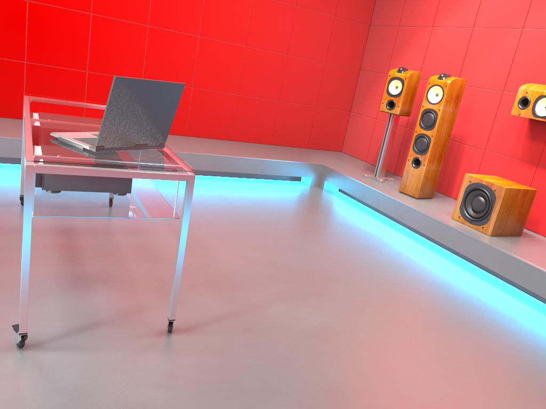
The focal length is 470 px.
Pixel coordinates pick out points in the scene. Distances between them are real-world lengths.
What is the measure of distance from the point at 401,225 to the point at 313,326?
2154mm

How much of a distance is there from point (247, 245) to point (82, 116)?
123 cm

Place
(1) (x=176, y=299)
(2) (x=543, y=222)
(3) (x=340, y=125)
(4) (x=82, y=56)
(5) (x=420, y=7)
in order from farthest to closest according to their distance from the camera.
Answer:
1. (3) (x=340, y=125)
2. (5) (x=420, y=7)
3. (4) (x=82, y=56)
4. (2) (x=543, y=222)
5. (1) (x=176, y=299)

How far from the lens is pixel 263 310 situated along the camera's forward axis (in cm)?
224

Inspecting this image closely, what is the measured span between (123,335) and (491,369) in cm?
160

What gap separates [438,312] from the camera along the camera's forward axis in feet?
8.43

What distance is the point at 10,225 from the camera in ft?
8.65

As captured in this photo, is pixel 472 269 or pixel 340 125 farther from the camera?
pixel 340 125

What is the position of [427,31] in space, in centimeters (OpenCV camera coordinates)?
(153, -172, 469)

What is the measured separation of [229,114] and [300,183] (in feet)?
3.51

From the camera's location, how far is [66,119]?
2214 millimetres

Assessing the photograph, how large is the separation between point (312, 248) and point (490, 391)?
1440 mm

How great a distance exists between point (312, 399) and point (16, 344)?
1.07 m

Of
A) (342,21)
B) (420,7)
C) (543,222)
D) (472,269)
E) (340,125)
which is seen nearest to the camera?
(472,269)

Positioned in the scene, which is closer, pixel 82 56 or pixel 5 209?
pixel 5 209

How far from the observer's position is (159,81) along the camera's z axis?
5.70ft

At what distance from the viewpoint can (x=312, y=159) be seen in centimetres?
498

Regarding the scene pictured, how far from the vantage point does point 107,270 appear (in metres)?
2.33

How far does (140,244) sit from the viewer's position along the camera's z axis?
107 inches

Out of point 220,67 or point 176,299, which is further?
point 220,67

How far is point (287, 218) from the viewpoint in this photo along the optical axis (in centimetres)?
370

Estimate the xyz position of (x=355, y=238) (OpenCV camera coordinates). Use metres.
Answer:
(0.61, 0.25, 3.53)

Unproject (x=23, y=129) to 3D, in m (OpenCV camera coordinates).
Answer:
(-1.47, -0.44, 2.78)
